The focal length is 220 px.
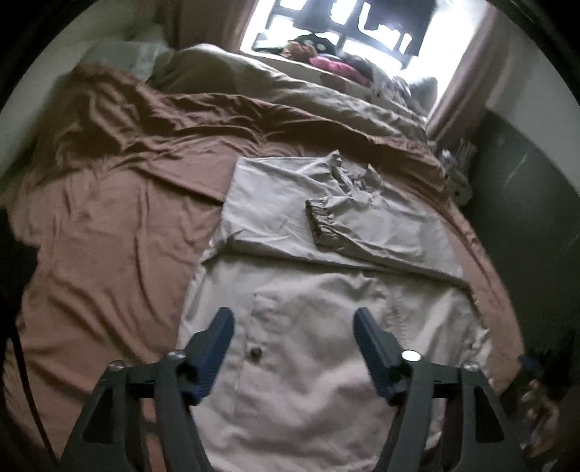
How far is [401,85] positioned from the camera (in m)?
1.26

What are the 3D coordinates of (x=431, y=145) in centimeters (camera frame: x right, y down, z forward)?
(75.0, -57.1, 93.0)

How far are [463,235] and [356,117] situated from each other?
654 mm

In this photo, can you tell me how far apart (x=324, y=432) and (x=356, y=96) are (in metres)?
1.67

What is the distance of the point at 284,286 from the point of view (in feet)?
1.05

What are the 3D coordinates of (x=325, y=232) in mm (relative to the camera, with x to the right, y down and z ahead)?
(60, -36, 396)

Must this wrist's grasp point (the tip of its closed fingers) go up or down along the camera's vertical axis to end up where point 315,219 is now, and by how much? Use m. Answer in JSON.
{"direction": "up", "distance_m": 0.096}

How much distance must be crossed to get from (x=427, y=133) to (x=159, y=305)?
1.84m

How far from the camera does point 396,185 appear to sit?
0.69 m

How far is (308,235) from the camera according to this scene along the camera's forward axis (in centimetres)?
41.3

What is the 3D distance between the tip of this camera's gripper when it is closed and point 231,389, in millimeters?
158

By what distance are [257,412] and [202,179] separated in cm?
43.4

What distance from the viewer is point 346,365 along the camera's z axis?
0.27 m

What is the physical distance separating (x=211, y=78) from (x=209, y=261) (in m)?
0.79

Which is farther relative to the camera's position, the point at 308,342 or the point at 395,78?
the point at 395,78

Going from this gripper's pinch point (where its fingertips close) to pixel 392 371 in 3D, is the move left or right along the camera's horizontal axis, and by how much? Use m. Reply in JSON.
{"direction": "right", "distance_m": 0.037}

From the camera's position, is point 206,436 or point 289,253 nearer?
point 206,436

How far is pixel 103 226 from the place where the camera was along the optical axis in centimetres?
28.9

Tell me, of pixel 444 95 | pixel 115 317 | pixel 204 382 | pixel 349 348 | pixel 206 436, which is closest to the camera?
pixel 204 382

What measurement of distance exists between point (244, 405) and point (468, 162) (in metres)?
2.00

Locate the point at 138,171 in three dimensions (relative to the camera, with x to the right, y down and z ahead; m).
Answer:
(-0.344, -0.181, 0.396)

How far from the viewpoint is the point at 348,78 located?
1175 millimetres

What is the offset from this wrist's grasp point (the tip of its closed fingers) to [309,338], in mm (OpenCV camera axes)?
(24, 78, 149)

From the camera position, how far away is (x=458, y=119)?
109.4 cm

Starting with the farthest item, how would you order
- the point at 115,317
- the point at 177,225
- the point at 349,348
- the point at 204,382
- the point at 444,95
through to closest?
the point at 444,95 → the point at 177,225 → the point at 349,348 → the point at 115,317 → the point at 204,382

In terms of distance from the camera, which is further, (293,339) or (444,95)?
(444,95)

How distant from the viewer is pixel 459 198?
4.352ft
